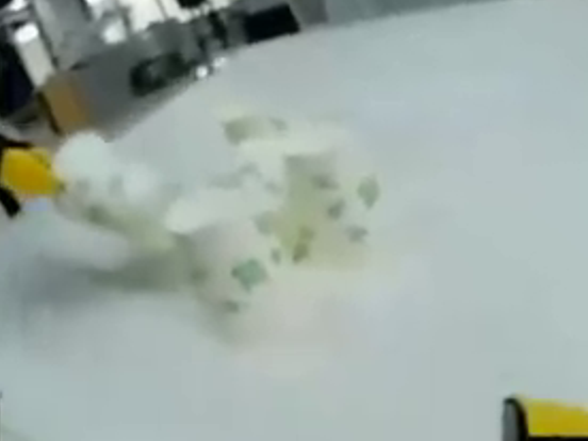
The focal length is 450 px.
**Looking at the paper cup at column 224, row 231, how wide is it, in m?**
Roughly 0.055 metres

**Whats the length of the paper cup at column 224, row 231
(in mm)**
Roughly 82 millimetres

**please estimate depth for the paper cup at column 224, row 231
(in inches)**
Roughly 9.4 inches

